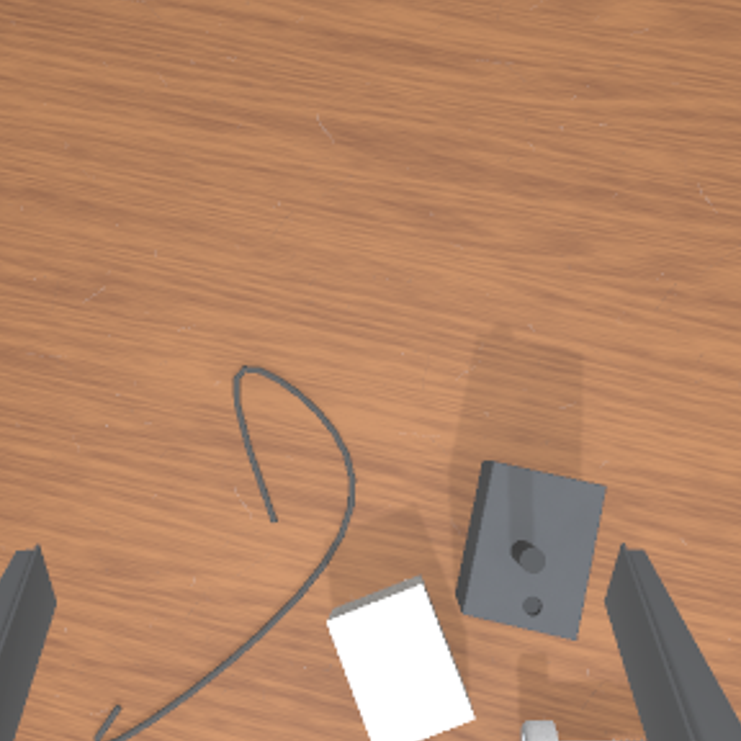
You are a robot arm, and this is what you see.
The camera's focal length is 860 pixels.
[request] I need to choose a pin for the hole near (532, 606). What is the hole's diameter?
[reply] 8mm.
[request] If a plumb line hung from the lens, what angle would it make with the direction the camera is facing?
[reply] 6 deg.
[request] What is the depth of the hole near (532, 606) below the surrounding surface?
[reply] 6mm.
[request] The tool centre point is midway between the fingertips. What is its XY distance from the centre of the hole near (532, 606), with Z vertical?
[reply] 81mm.
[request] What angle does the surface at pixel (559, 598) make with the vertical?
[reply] 90 deg.
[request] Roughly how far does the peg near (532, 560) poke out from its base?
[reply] 31mm.
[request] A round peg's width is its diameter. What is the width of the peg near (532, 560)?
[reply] 10mm.
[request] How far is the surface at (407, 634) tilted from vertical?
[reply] 90 deg.
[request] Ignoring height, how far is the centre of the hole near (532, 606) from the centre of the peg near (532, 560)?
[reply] 23mm.
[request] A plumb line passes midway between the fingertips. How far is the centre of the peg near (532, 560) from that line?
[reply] 67mm.
